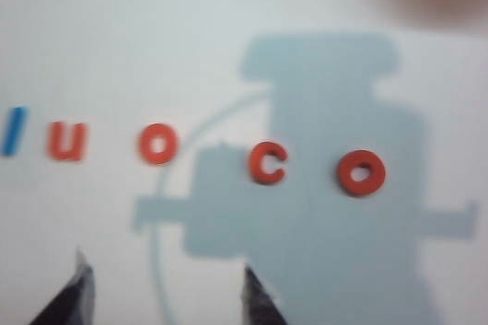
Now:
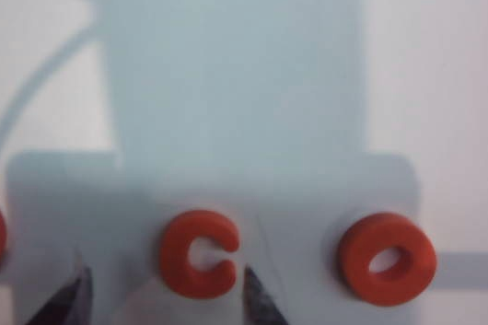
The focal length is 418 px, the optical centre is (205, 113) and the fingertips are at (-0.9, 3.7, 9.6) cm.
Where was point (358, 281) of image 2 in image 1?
[344, 180]
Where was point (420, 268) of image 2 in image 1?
[376, 174]
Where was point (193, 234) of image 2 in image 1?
[265, 152]
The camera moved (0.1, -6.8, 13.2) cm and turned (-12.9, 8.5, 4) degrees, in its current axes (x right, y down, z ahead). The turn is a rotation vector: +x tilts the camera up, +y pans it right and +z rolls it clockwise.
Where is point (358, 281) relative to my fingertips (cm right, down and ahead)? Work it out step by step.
In image 1: (344, 180)
Lens distortion: small
With the camera's turn undone = (344, 180) rotated by (12.9, -8.5, -4) degrees = (278, 77)
Disparity in y = 77 - 281 = -204 px
Pixels from centre = 77 - 113 = -36 px
Depth = (focal length * move down - pixels from centre * move ahead) / disparity = (418 * (-6.8) - (-36) * 13.2) / (-204) = (-2842.4 - (-475.2)) / (-204) = -2367.2 / (-204) = 11.6 cm
Right of the camera = (x - centre x) * depth / focal length = (358 - 205) * 11.6 / 418 = 4.2 cm
Down from the camera = (y - centre y) * depth / focal length = (281 - 113) * 11.6 / 418 = 4.7 cm
From the fingertips = (right, down, depth) - fingertips = (4.2, 4.7, 11.6) - (-0.9, 3.7, 9.6) = (5.1, 1.0, 2.0) cm
Between the fingers? no
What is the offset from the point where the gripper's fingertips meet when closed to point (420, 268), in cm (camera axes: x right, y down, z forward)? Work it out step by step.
In image 1: (376, 174)
Lens distortion: small
With the camera's turn undone = (376, 174) rotated by (12.9, -8.5, -4) degrees = (307, 69)
Disparity in y = 69 - 268 = -199 px
Pixels from centre = 69 - 113 = -44 px
Depth = (focal length * move down - pixels from centre * move ahead) / disparity = (418 * (-6.8) - (-44) * 13.2) / (-199) = (-2842.4 - (-580.8)) / (-199) = -2261.6 / (-199) = 11.4 cm
Right of the camera = (x - centre x) * depth / focal length = (420 - 205) * 11.4 / 418 = 5.9 cm
Down from the camera = (y - centre y) * depth / focal length = (268 - 113) * 11.4 / 418 = 4.2 cm
From the fingertips = (right, down, depth) - fingertips = (5.9, 4.2, 11.4) - (-0.9, 3.7, 9.6) = (6.8, 0.5, 1.8) cm
Between the fingers? no
